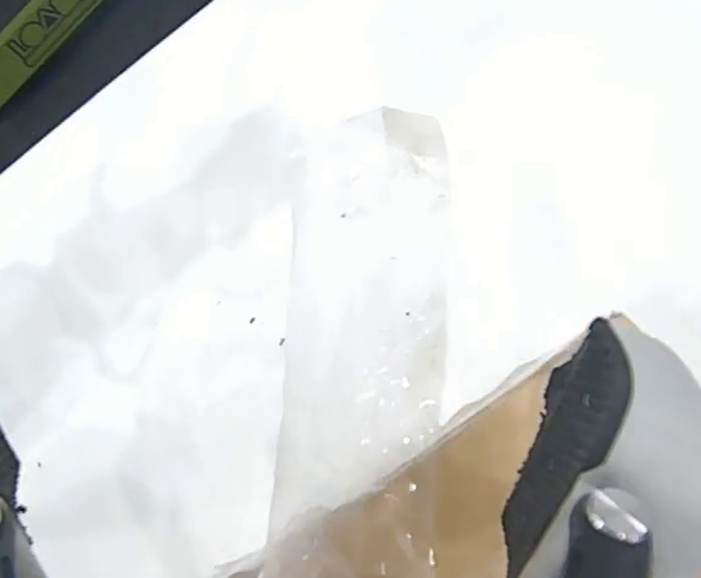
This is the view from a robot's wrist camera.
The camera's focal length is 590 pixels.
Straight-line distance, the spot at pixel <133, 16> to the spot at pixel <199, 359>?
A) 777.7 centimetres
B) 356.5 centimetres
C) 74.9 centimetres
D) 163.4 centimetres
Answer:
C
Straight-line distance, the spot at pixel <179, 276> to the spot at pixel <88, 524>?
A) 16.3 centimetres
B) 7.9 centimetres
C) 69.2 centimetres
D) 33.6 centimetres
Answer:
A
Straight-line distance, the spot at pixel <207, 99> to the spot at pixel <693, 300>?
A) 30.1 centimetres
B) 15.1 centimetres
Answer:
A
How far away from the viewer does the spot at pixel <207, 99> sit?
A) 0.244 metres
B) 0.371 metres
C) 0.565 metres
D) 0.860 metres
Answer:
B
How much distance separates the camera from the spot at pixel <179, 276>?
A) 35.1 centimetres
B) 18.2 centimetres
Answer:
A
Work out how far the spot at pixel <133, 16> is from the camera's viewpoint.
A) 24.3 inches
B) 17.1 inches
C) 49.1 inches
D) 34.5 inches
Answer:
D
